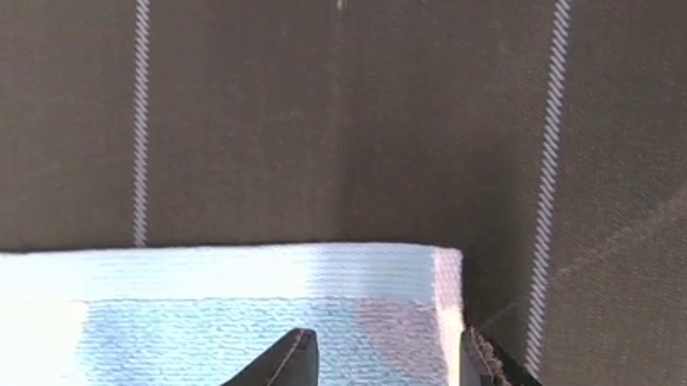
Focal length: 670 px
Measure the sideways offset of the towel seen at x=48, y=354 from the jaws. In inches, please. left: 3.9 in
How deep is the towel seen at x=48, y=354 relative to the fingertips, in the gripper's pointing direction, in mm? 21 mm
